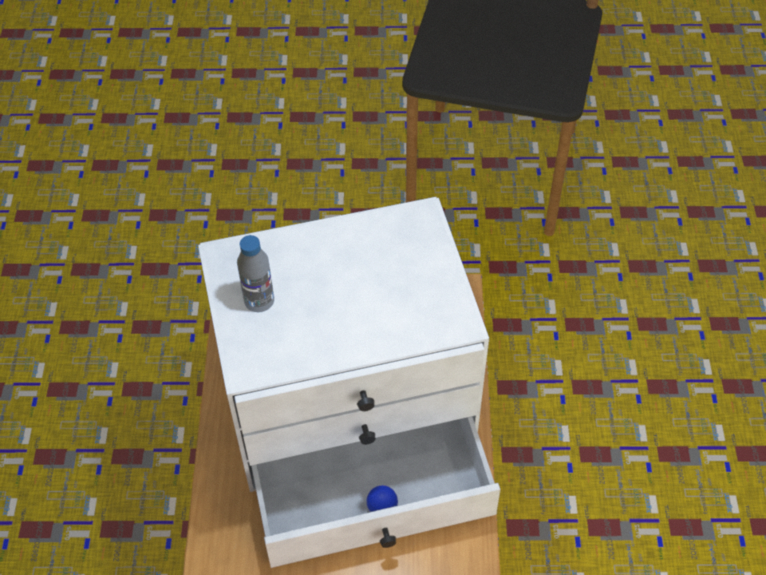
the bottle at x=254, y=275 depth - 1.7 m
point-to-point distance the bottle at x=254, y=275–the ball at x=381, y=498 - 0.4 m
depth to the ball at x=381, y=498 - 1.9 m
greater camera distance (point x=244, y=67, point x=185, y=469) - point x=244, y=67
point x=392, y=519 depth (from camera) - 1.8 m
farther object (point x=278, y=320 | point x=689, y=105) - point x=689, y=105
